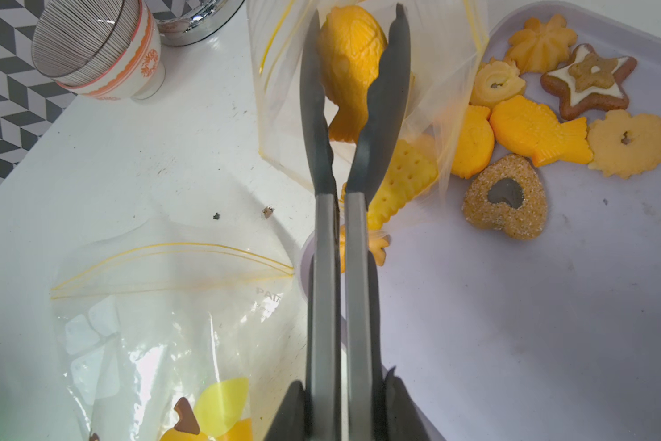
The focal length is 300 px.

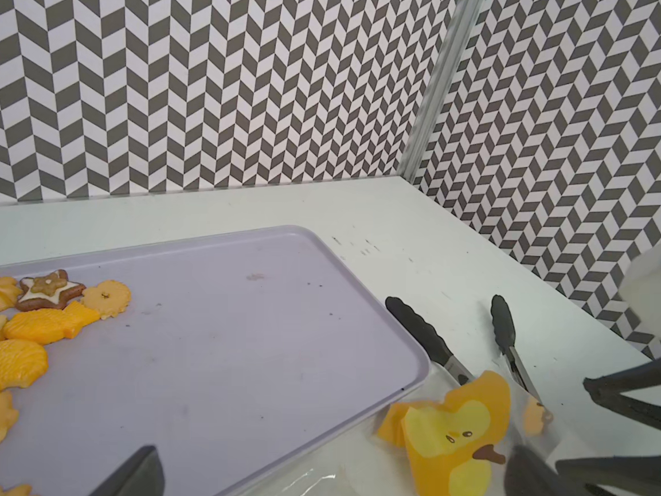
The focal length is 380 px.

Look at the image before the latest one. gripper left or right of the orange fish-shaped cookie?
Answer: Left.
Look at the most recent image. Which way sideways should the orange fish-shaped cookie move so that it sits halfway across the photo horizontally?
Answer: Right.
